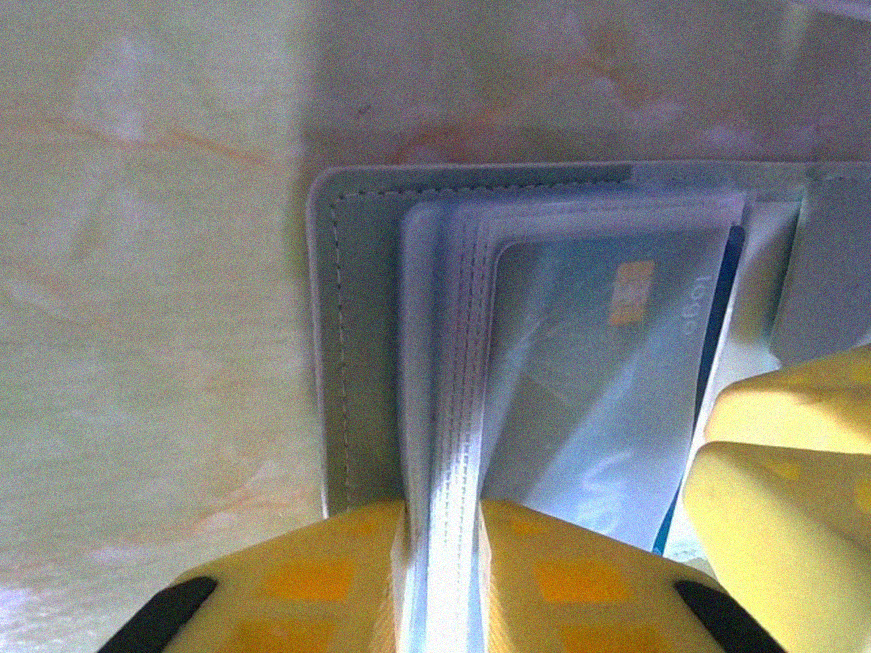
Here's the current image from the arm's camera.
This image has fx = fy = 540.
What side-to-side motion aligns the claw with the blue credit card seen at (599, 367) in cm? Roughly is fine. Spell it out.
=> right by three centimetres
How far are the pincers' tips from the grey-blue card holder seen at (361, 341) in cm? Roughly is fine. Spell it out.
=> three centimetres
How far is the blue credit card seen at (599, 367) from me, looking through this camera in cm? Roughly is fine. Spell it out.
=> nine centimetres
